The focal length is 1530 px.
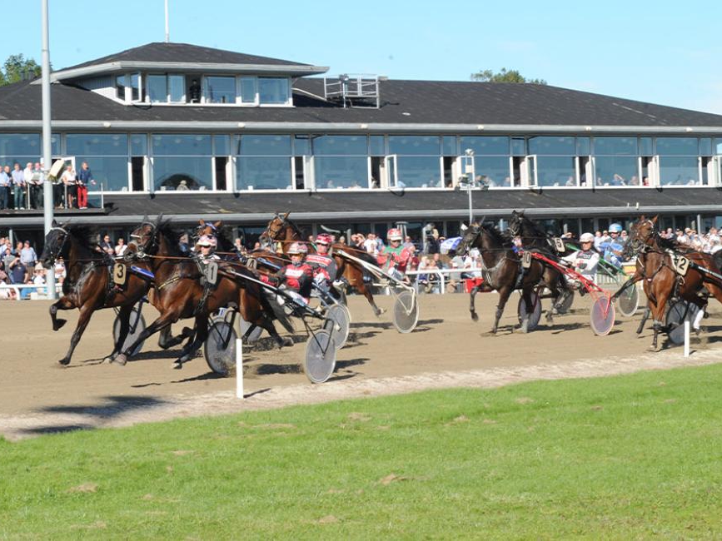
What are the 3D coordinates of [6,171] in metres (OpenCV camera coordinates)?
(-8.80, -2.45, 37.98)

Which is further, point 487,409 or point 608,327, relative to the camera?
point 608,327

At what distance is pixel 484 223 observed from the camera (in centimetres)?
2499

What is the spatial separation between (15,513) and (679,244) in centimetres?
1465

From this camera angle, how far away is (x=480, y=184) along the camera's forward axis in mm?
47483

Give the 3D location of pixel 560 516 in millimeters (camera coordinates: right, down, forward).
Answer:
(1267, 1567, 9736)

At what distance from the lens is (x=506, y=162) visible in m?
49.8

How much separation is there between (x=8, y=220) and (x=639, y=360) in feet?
69.3

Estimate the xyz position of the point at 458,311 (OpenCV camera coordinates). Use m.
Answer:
(1.95, 0.82, 30.55)

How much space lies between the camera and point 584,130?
1998 inches

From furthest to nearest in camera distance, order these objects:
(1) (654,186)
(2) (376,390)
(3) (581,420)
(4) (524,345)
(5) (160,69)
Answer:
(1) (654,186) > (5) (160,69) > (4) (524,345) > (2) (376,390) > (3) (581,420)

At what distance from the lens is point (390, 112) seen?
160 ft

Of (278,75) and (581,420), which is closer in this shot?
(581,420)

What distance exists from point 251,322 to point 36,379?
271 centimetres

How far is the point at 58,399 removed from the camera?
16.5m

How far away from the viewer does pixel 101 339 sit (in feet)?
79.2

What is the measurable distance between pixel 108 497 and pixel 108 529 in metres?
1.18

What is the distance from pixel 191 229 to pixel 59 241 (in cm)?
2090

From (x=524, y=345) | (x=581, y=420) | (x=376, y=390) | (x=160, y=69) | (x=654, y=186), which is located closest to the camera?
(x=581, y=420)

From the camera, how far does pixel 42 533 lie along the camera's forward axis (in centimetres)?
932

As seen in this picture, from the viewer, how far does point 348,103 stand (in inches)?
1967

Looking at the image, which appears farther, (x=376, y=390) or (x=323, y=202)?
(x=323, y=202)

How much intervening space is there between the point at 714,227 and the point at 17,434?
4020cm
